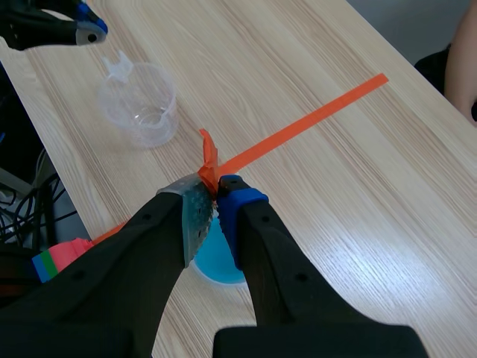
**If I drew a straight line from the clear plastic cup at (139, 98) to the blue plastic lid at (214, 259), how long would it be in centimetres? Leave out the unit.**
27

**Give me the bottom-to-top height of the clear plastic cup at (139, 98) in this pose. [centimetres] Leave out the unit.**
9

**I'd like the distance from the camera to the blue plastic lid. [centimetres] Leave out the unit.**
36

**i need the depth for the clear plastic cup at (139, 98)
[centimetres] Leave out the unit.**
44

